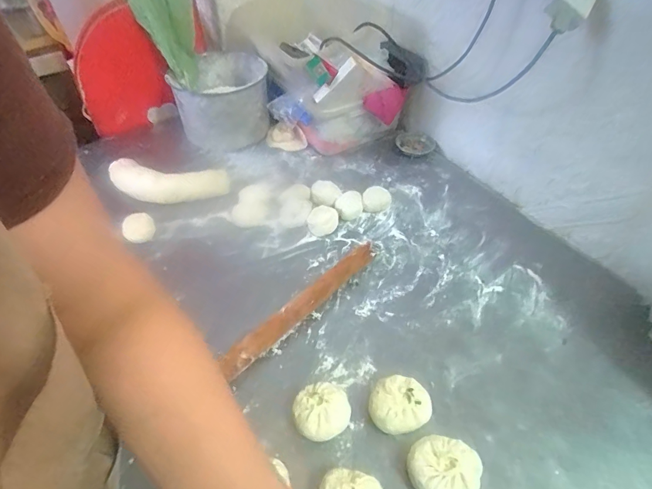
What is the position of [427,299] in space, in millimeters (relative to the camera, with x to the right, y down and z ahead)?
(156, 85, 601)

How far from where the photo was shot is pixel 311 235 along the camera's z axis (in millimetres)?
698

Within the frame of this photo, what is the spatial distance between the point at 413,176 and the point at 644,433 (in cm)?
54.1

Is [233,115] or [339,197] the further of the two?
[233,115]

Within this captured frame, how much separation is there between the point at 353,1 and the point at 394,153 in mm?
332

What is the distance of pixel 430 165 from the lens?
0.831m

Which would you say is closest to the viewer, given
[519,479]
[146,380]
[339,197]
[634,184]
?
[146,380]

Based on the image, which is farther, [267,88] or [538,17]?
[267,88]

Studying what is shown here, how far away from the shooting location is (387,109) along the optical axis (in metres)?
0.805

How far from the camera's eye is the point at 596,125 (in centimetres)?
54.8

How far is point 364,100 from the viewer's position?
789 mm

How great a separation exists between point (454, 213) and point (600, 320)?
28.3cm

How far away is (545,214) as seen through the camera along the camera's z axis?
2.239ft

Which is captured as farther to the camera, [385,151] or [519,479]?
[385,151]

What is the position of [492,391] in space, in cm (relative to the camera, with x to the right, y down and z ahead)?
(21.4, 18.9, 50.0)

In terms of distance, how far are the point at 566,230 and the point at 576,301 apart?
13.8 cm

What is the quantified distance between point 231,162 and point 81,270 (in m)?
0.709

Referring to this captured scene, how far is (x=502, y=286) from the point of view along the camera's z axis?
61.5 centimetres

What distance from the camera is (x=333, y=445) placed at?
1.533ft

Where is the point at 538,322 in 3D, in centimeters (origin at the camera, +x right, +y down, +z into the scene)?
(31.3, 11.5, 57.4)

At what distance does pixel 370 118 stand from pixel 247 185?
0.967 ft

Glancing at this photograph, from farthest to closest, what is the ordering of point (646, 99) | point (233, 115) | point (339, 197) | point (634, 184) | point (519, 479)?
point (233, 115) > point (339, 197) > point (634, 184) > point (646, 99) > point (519, 479)

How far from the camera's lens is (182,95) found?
2.607ft
